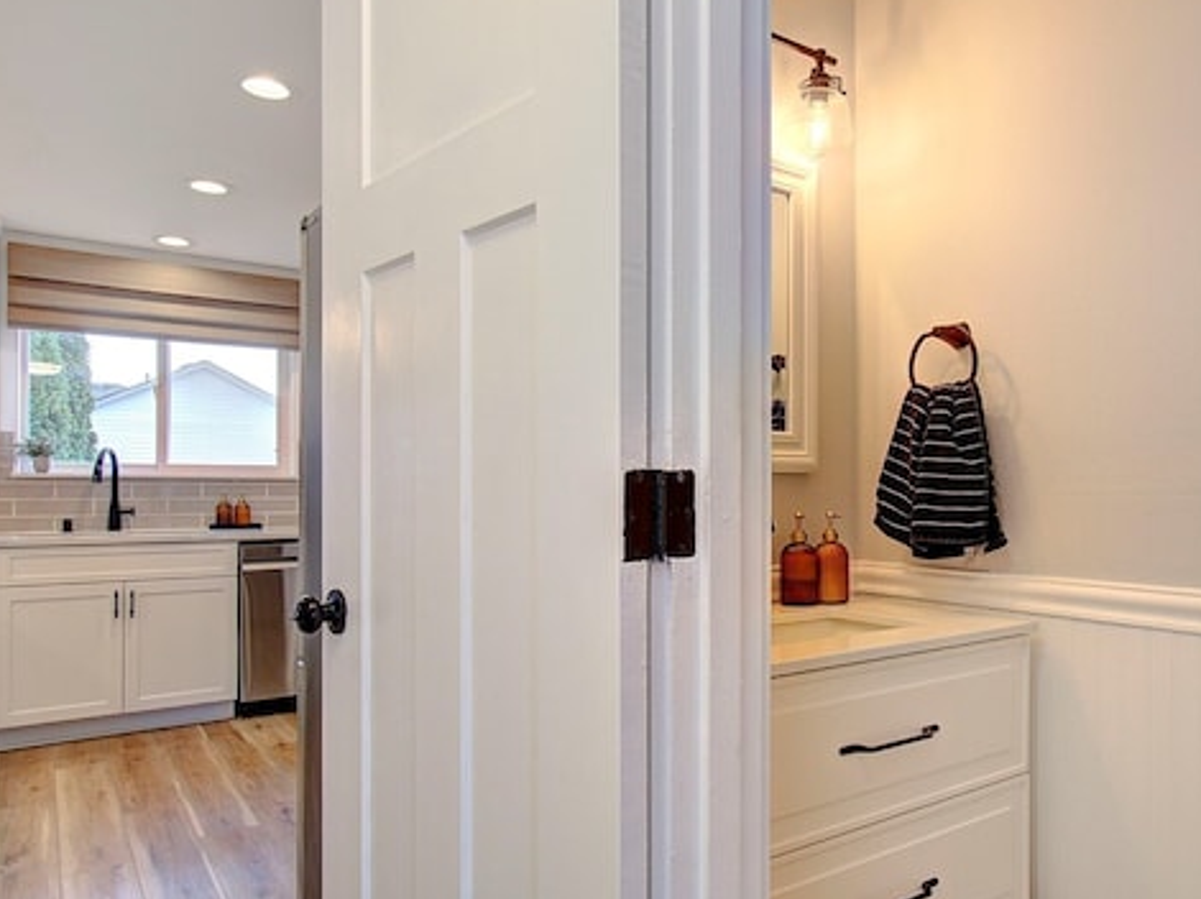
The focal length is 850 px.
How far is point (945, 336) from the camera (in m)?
1.748
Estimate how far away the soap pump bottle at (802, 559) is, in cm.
181.1
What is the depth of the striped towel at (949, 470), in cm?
168.4
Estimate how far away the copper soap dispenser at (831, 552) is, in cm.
183.2
